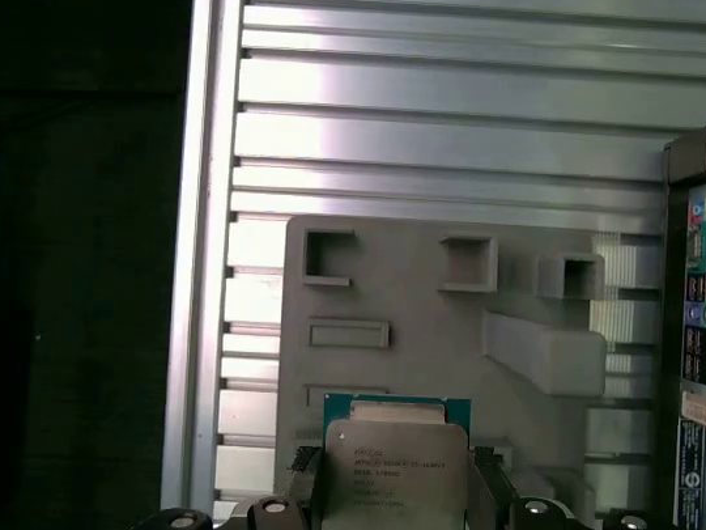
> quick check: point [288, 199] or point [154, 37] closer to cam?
point [288, 199]
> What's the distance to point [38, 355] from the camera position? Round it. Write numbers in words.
one hundred twenty-one centimetres
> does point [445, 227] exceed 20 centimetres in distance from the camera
yes
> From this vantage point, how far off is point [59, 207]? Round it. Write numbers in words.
one hundred twenty-two centimetres
